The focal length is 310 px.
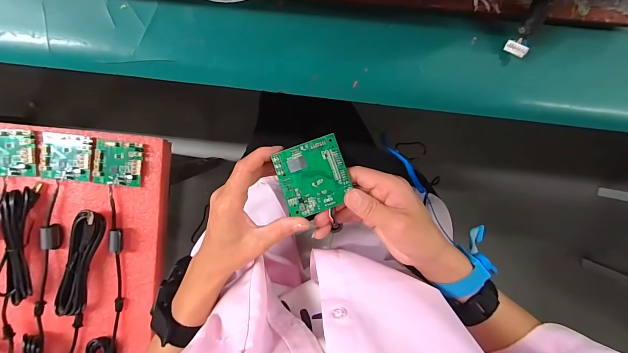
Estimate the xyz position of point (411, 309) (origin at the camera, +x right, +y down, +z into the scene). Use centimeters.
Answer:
(7.8, 10.7, 25.4)

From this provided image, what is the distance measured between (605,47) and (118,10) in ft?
1.256

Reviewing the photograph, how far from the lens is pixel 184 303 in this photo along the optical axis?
0.290 m

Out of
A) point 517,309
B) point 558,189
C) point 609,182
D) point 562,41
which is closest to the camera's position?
point 562,41

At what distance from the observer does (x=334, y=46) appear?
232 mm

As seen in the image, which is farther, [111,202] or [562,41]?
[111,202]

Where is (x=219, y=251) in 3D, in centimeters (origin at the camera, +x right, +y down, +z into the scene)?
(-8.2, 6.5, 27.3)

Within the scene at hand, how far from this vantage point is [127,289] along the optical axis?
0.445 m

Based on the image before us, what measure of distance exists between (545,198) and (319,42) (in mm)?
1353

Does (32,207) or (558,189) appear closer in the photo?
(32,207)

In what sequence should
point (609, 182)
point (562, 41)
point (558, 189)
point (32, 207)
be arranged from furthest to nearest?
point (558, 189) > point (609, 182) > point (32, 207) > point (562, 41)

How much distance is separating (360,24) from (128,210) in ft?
1.282

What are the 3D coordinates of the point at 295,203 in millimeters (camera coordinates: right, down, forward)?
(-16, 23, 268)

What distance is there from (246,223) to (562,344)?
29.8 centimetres

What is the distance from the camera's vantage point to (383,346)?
0.230 m

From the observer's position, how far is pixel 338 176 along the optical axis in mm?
268

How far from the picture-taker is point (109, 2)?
0.215 m

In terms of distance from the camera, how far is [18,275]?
40.5 cm

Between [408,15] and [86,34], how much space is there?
0.750 ft

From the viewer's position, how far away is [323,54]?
234 millimetres

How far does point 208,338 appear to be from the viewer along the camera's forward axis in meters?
0.245

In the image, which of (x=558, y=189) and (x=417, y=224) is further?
(x=558, y=189)
